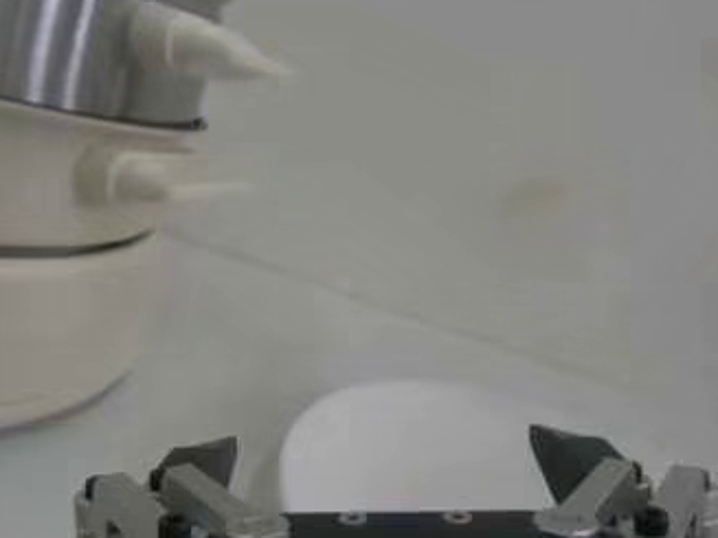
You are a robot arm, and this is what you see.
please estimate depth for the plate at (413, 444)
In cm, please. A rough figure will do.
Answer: ~42 cm
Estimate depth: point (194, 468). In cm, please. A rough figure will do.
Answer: ~18 cm
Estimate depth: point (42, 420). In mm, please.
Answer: ~345 mm
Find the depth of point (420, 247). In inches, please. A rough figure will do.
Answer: ~27 in
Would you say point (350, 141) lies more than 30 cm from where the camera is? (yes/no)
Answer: yes
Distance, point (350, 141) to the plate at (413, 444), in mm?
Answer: ~341 mm
